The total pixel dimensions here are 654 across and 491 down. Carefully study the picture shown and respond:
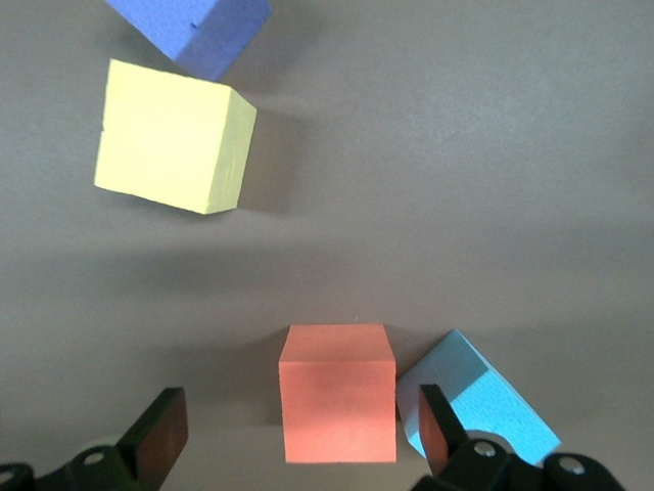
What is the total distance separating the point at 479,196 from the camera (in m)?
0.250

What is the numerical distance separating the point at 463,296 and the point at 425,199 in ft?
0.223

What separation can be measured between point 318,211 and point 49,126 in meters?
0.179

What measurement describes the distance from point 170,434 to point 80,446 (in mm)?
207

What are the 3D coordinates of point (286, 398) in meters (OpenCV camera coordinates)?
(-0.023, 0.080, 0.208)

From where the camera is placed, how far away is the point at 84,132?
24.9 centimetres

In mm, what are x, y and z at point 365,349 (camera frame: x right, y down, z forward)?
(20, 57, 222)

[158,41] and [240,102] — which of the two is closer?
[158,41]

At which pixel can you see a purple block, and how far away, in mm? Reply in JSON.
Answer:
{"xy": [189, 29], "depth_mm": 185}

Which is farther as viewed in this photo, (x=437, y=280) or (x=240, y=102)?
(x=437, y=280)

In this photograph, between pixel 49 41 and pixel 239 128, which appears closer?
pixel 239 128

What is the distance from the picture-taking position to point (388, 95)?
0.797 feet

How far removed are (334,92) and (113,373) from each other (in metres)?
0.240

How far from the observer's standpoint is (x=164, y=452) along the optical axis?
0.128m

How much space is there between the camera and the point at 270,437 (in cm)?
27.7

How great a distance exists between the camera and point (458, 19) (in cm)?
23.6

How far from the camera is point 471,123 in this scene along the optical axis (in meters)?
0.244

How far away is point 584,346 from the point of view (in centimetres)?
26.1

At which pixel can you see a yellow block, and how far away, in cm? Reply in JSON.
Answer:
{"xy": [175, 136], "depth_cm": 19.1}

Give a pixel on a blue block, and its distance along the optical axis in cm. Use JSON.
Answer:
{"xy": [480, 402], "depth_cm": 20.5}
